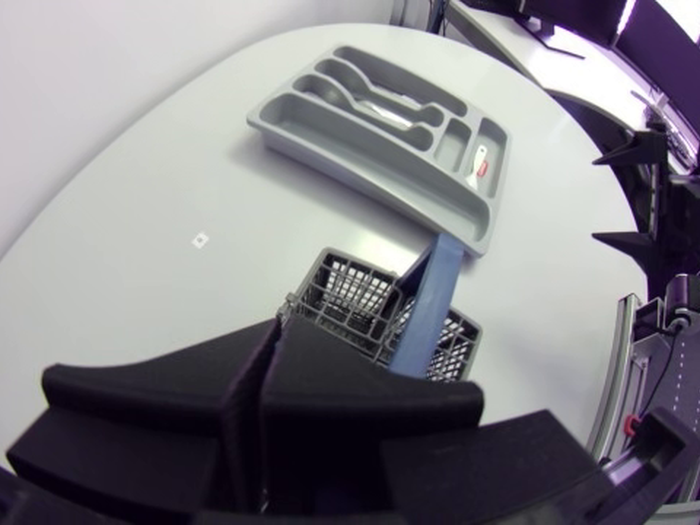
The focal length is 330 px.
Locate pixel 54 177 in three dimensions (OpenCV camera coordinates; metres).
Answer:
(-0.453, -0.127, 0.348)

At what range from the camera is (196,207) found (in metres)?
0.388

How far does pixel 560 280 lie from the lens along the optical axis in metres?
0.437

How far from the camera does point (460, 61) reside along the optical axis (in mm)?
661

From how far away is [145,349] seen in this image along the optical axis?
305 mm

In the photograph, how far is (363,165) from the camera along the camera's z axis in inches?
18.04

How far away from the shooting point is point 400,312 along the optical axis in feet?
0.815

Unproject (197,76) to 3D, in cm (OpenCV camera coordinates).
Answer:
(-28.8, -36.4, 52.1)

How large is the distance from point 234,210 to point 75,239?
236mm

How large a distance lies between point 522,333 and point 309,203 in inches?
13.05

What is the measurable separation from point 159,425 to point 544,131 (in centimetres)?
78.7

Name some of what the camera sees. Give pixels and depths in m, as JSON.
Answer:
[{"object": "basket", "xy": [359, 296], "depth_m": 0.270}]

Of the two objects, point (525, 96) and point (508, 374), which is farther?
point (525, 96)

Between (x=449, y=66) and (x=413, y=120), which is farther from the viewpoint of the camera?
(x=449, y=66)

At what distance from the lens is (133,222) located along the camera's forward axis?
0.363 m

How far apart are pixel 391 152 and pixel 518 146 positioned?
0.302 meters

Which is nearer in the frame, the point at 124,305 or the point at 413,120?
the point at 124,305

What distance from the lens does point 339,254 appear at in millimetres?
258
